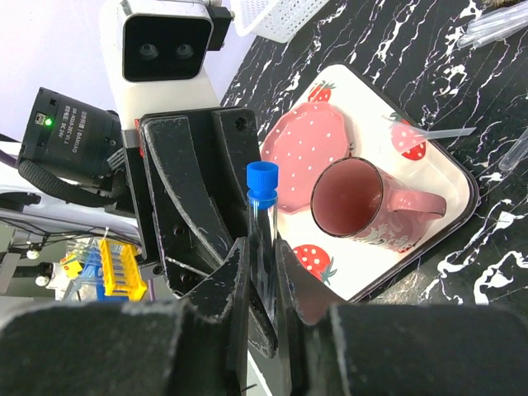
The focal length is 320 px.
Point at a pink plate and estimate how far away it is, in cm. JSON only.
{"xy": [308, 138], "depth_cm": 54.8}
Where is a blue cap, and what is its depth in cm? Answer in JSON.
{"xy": [262, 173], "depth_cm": 12.3}
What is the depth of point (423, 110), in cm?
42.5
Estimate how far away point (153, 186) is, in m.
0.166
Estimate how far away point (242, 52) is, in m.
0.816
